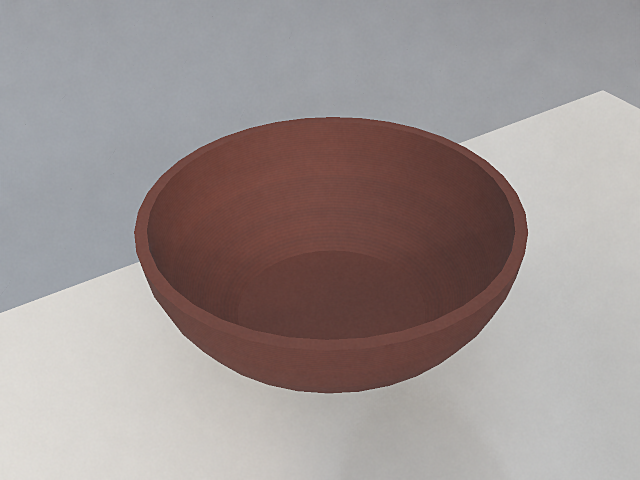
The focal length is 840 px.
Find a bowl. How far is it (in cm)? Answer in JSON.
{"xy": [331, 250], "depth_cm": 24.4}
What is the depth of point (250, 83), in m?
1.867
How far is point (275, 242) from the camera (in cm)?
24.2
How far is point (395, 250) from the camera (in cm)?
24.0
